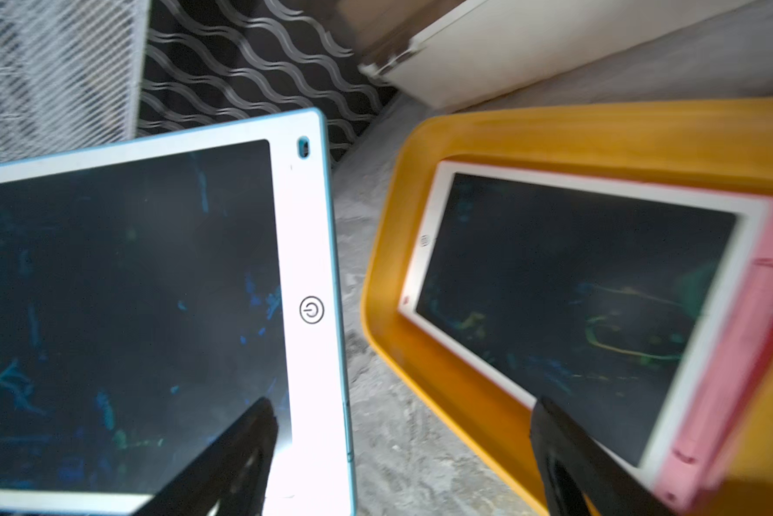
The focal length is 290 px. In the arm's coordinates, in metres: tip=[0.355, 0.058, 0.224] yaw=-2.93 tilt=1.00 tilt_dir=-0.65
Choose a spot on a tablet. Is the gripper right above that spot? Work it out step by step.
Tablet: pixel (169, 284)
Where the gripper would land: (408, 417)
Error right in the picture ≈ -0.129 m
Error up in the picture ≈ 0.045 m
Picture right, in the arm's axes = (cos(yaw), sin(yaw)) = (cos(-2.93), sin(-2.93)) = (-0.978, -0.210)
Picture up, in the arm's axes = (-sin(yaw), cos(yaw)) = (0.210, -0.978)
Move = error right × picture right + error up × picture up = -0.129 × (-0.978, -0.210) + 0.045 × (0.210, -0.978) = (0.136, -0.017) m
Target = tip + move = (0.355, 0.058) + (0.136, -0.017) = (0.491, 0.041) m
Length of the move = √(0.136² + (-0.017)²) = 0.137 m
Lined up (within 0.02 m)? 0.137 ≥ 0.02, so no
